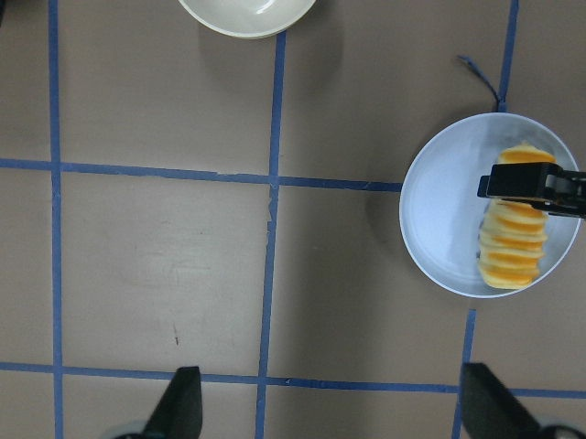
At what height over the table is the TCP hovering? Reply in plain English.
I'd estimate 32.4 cm.

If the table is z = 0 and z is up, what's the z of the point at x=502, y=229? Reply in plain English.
It's 3.8 cm up.

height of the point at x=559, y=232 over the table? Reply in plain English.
It's 1.7 cm up.

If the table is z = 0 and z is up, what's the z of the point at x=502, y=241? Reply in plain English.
It's 3.9 cm up.

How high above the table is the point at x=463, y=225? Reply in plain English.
Its height is 0.0 cm.

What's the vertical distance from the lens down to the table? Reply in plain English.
The camera is at 47.4 cm.

